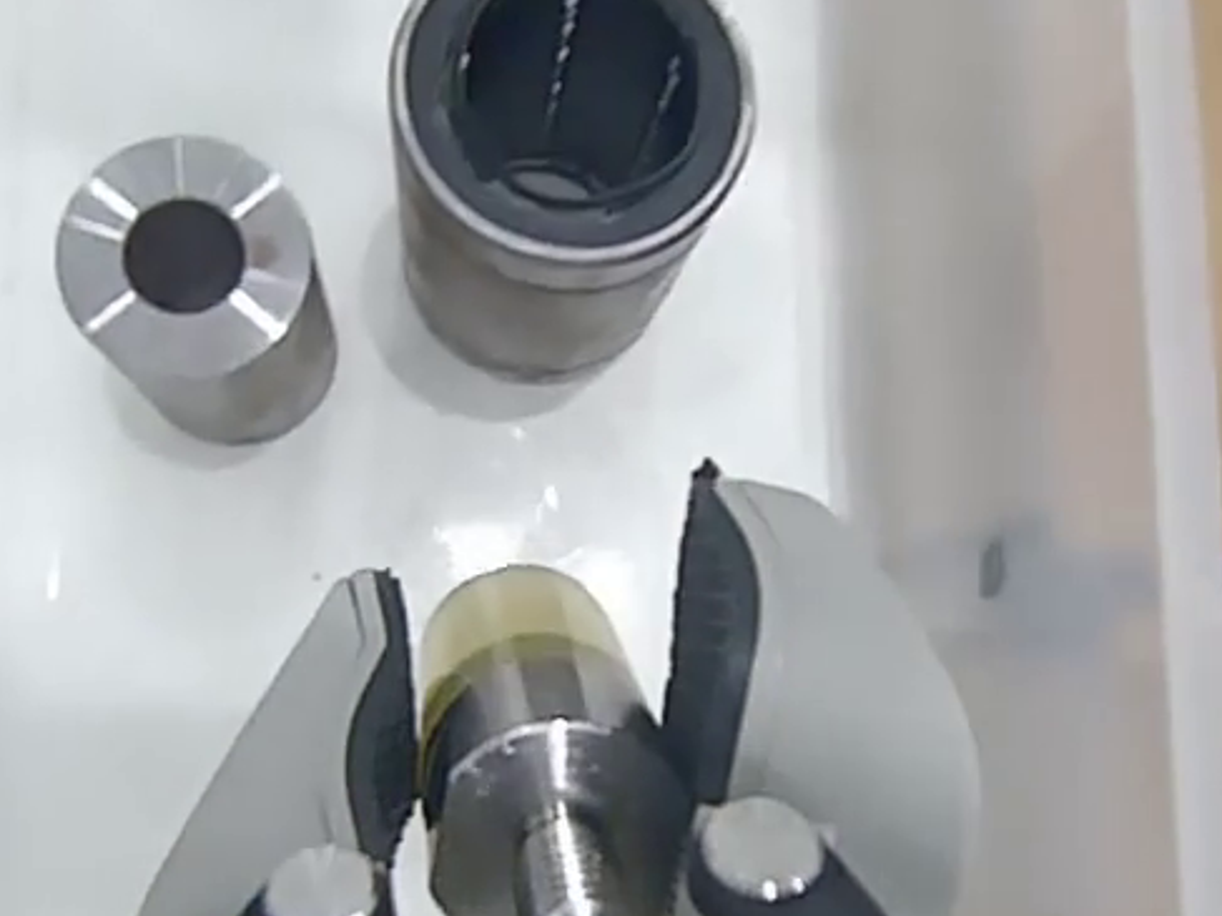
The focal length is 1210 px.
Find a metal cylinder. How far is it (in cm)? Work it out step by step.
Position in the image: (186, 254)
Edges: (124, 373), (292, 198)
Apparent size = √((292 − 124)² + (373 − 198)²) = 243 px
Physical size ≈ 3.7 cm
Distance = focal length × physical size ÷ apparent size = 1210 × 3.7 ÷ 243 = 18.4 cm
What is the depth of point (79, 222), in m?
0.179
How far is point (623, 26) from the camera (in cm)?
17.8
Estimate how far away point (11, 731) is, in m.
0.221
